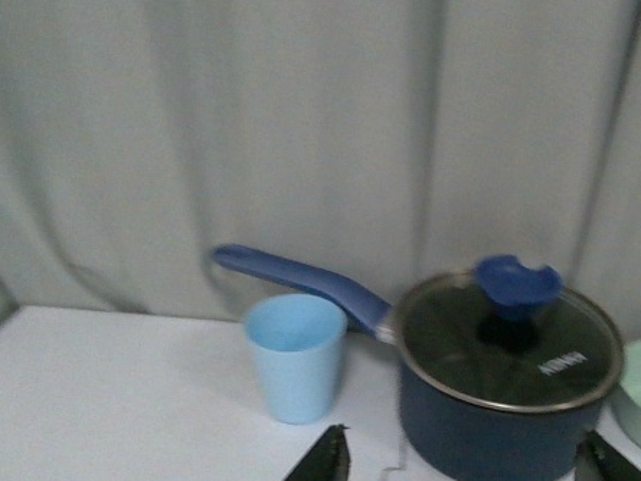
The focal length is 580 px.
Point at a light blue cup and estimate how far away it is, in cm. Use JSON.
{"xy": [293, 330], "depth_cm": 48.2}
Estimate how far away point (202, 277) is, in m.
0.530
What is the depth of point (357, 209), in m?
0.467
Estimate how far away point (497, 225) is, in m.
0.467
